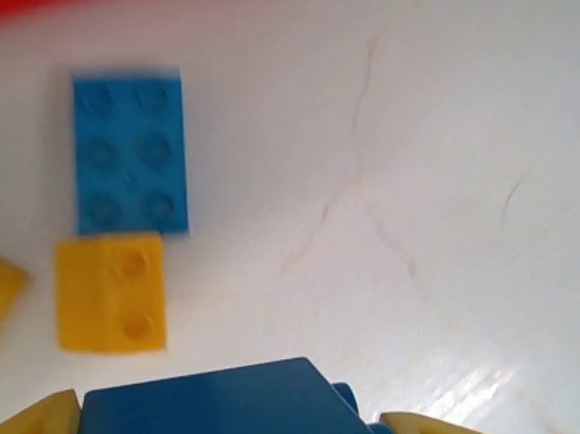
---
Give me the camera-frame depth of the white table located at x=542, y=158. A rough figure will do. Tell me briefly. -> 0.22 m.
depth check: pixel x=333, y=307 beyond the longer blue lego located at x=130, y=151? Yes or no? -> Yes.
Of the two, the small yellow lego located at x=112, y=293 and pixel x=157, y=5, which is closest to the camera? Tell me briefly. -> The small yellow lego located at x=112, y=293 is in front.
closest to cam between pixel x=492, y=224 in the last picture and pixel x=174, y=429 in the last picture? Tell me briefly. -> Closer: pixel x=174, y=429 in the last picture
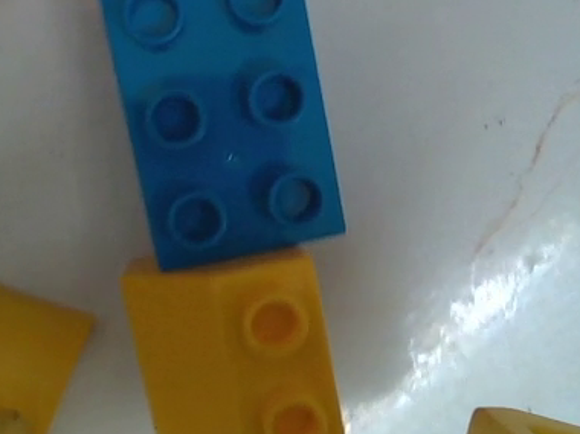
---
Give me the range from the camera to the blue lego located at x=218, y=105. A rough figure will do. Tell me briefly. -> Looks like 0.09 m.
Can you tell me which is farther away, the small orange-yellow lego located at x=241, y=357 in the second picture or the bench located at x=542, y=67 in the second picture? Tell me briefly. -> Farther: the bench
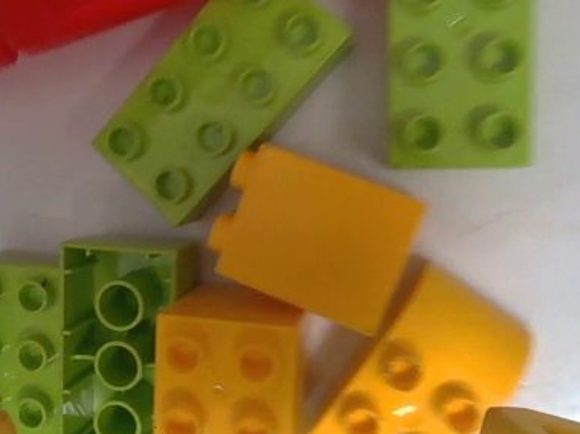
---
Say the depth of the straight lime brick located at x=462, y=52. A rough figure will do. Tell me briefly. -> It's about 0.14 m away.
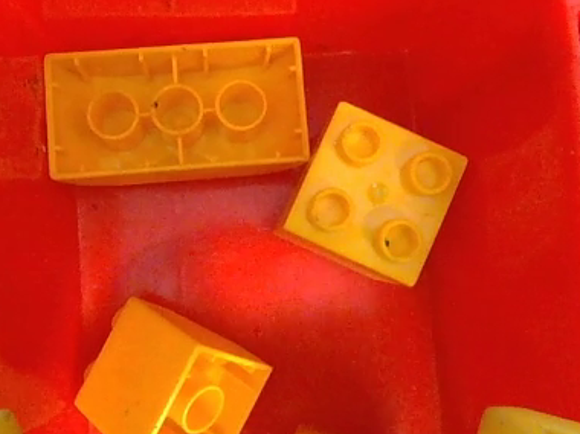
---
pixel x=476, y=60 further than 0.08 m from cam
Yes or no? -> Yes.
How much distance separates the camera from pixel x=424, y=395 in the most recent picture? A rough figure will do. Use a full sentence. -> Pixel x=424, y=395 in the most recent picture sits about 0.17 m away.
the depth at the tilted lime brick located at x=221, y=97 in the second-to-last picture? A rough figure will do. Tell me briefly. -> Around 0.15 m.
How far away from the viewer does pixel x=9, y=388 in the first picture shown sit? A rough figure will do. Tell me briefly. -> It's about 0.18 m away.
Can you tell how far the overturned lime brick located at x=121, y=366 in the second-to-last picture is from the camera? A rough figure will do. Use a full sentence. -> The camera is 0.16 m from the overturned lime brick located at x=121, y=366 in the second-to-last picture.
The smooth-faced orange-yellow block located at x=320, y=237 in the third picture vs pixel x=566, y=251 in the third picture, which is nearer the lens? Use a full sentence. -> It looks like the smooth-faced orange-yellow block located at x=320, y=237 in the third picture is nearer.
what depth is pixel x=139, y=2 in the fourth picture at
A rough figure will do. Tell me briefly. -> About 0.12 m.
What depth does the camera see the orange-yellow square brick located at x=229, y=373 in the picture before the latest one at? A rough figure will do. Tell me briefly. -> It's 0.13 m away.
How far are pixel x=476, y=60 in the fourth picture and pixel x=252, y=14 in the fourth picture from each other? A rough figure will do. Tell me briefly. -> Best guess: 0.05 m.
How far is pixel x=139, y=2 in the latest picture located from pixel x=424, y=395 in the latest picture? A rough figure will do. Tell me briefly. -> Best guess: 0.13 m.
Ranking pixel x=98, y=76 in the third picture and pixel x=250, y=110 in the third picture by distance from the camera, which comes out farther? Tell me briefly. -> That's pixel x=98, y=76 in the third picture.
